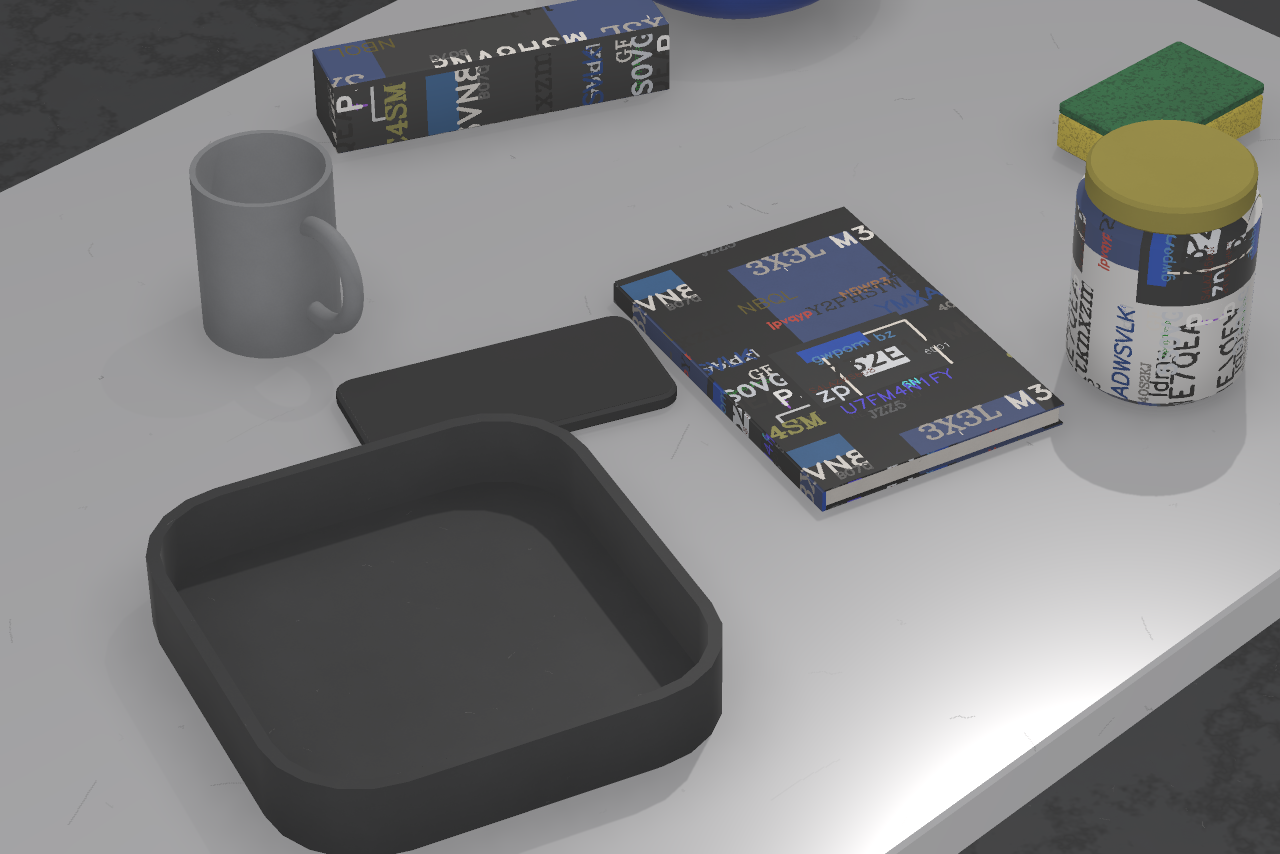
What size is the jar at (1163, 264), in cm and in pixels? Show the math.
Actual size ≈ 13.4 cm
Endpoints: (1153, 405), (1175, 120)
Size in the image = √((1175 − 1153)² + (405 − 120)²) = 286 px
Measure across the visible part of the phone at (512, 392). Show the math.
Actual size ≈ 15.2 cm
Endpoints: (353, 431), (656, 357)
Size in the image = √((656 − 353)² + (431 − 357)²) = 312 px
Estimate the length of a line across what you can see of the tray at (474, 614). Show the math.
Actual size ≈ 21.4 cm
Endpoints: (198, 707), (669, 550)
Size in the image = √((669 − 198)² + (707 − 550)²) = 496 px
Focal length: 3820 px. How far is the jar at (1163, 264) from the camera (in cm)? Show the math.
Distance = focal length × actual size / size in the image = 3820 × 13.4 / 286 = 179.0 cm
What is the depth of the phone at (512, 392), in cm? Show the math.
Distance = focal length × actual size / size in the image = 3820 × 15.2 / 312 = 186.1 cm
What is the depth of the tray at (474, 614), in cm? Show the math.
Distance = focal length × actual size / size in the image = 3820 × 21.4 / 496 = 164.8 cm
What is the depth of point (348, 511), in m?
1.735
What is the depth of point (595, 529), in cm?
172.4
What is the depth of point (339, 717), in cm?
162.8
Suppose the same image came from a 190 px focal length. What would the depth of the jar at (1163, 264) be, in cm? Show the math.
Distance = focal length × actual size / size in the image = 190 × 13.4 / 286 = 8.9 cm
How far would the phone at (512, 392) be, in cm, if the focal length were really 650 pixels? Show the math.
Distance = focal length × actual size / size in the image = 650 × 15.2 / 312 = 31.7 cm
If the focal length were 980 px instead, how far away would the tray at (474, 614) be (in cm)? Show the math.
Distance = focal length × actual size / size in the image = 980 × 21.4 / 496 = 42.3 cm
